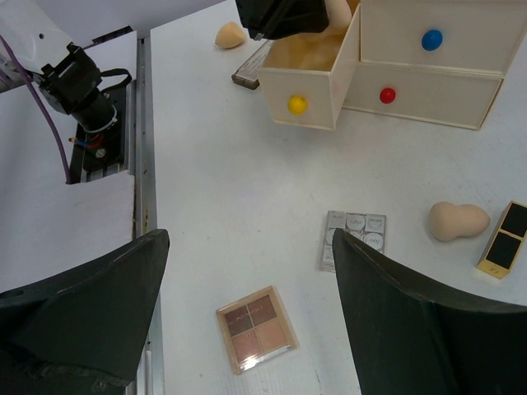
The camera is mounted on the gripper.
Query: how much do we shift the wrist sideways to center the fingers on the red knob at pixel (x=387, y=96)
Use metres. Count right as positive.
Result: 0.160
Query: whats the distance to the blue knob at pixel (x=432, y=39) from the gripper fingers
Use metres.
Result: 0.304
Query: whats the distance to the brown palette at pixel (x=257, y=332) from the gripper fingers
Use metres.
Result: 0.215
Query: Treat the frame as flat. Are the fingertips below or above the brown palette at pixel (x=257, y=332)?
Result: Above
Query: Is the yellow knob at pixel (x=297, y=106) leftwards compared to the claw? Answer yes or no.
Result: No
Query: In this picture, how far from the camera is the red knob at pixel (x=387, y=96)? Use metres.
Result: 0.404
